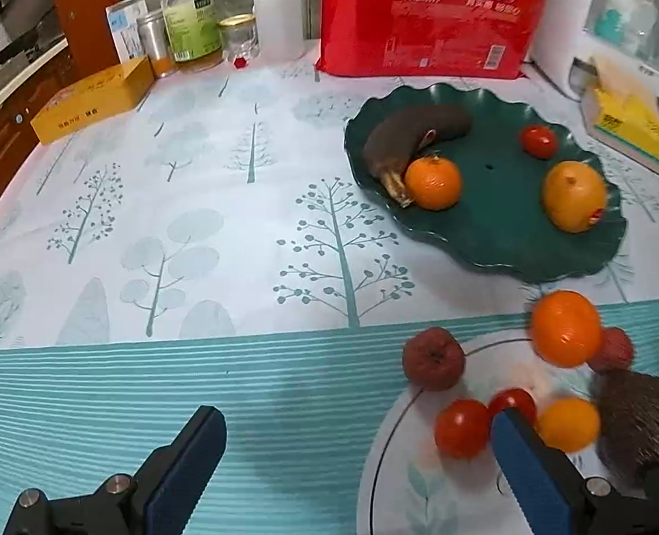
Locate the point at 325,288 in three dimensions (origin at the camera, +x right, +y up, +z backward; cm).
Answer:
(-0.2, -1.2, -21.2)

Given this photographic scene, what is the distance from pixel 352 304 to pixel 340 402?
58 millimetres

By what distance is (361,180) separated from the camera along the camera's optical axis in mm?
230

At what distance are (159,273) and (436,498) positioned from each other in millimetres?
217

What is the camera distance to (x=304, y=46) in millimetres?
434

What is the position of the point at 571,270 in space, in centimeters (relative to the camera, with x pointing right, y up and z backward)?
(14.9, 0.3, -18.5)

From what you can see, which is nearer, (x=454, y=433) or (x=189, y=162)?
(x=454, y=433)

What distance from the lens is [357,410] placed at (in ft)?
0.552

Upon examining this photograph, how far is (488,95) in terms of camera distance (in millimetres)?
315

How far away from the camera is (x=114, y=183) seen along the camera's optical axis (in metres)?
0.293

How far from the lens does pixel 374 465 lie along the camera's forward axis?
15.1cm

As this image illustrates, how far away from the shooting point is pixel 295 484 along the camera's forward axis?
147 millimetres

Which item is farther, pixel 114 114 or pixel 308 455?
pixel 114 114

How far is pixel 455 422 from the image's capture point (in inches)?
5.60

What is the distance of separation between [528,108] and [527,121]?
18mm

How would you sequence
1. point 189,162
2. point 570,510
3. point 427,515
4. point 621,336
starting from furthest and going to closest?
1. point 189,162
2. point 621,336
3. point 427,515
4. point 570,510

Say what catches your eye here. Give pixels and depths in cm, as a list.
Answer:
- dark green plate (496, 235): 22.7 cm
- yellow box (93, 99): 36.3 cm

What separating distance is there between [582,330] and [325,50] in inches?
15.08
